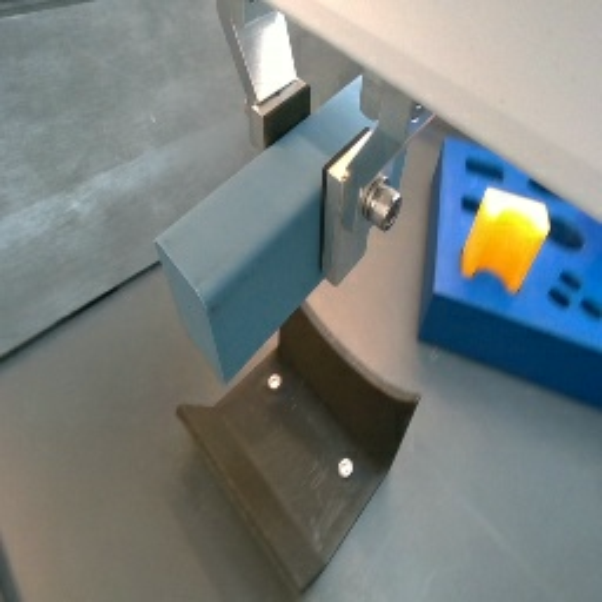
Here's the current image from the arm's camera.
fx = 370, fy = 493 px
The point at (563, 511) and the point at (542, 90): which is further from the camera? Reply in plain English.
The point at (563, 511) lies farther out.
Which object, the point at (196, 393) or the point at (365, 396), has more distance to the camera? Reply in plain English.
I think the point at (196, 393).
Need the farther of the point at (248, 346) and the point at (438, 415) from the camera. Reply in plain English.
It would be the point at (438, 415).
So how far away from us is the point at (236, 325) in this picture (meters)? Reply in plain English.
Approximately 0.118 m.
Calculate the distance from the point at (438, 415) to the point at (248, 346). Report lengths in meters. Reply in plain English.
Approximately 0.231 m.
